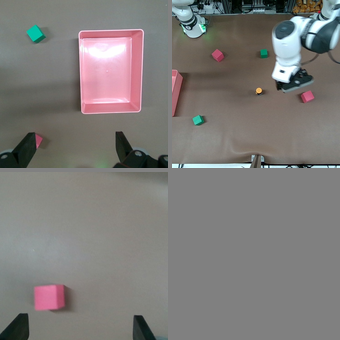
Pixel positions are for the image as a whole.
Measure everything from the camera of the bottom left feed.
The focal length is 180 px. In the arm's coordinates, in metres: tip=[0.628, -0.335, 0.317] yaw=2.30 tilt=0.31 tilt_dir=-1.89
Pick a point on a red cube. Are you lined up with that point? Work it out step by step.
Red cube: pixel (49, 297)
Spot straight below the gripper: (107, 301)
Error right in the image: about -0.140 m
Error up in the image: about 0.013 m
Image right, in the arm's axes = (cos(yaw), sin(yaw)) = (cos(2.30), sin(2.30)) = (-0.666, 0.746)
Image up, in the arm's axes = (-sin(yaw), cos(yaw)) = (-0.746, -0.666)
Move = error right * image right + error up * image up = -0.140 * (-0.666, 0.746) + 0.013 * (-0.746, -0.666) = (0.084, -0.113) m
New position = tip + move = (0.628, -0.335) + (0.084, -0.113) = (0.712, -0.448) m
Length of the move = sqrt(0.084^2 + (-0.113)^2) = 0.141 m
Lined up (within 0.02 m)? 0.141 >= 0.02, so no
